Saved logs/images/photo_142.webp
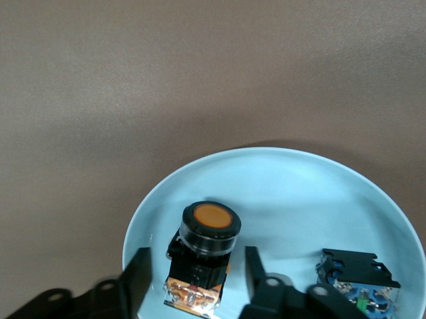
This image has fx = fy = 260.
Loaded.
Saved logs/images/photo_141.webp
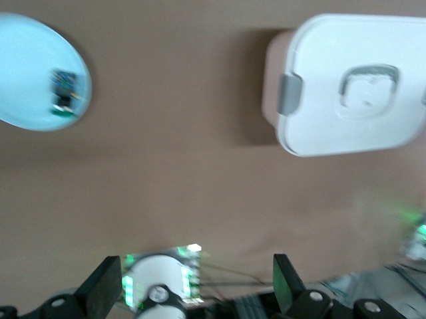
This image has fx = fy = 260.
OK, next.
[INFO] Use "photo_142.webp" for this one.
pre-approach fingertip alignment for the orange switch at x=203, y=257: Right: 0.004 m, up: 0.011 m.
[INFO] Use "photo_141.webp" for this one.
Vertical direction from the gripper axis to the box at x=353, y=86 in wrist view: Up.
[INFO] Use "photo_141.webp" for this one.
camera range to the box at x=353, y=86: 0.453 m.
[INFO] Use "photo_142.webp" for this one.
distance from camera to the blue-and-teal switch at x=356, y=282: 0.137 m.
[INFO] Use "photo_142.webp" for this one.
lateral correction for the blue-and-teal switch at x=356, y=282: Right.
